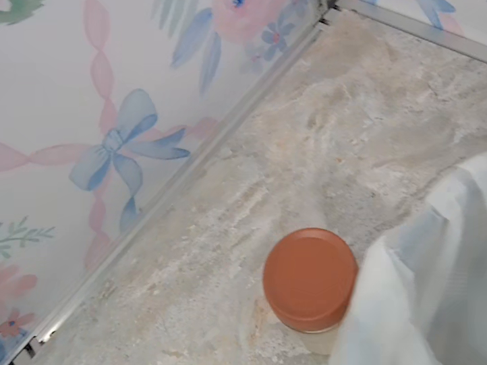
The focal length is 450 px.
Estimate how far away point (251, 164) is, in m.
0.602
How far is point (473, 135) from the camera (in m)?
0.530
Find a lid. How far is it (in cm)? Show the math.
Position in the image: (310, 270)
Edges: (295, 329), (320, 229)
Span in pixels = √((320 - 295)² + (329 - 229)²) = 103 px
Physical span ≈ 8.3 cm
Depth = focal length · physical span / span in pixels = 450 · 8.3 / 103 = 36.3 cm
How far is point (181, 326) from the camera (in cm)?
52.9
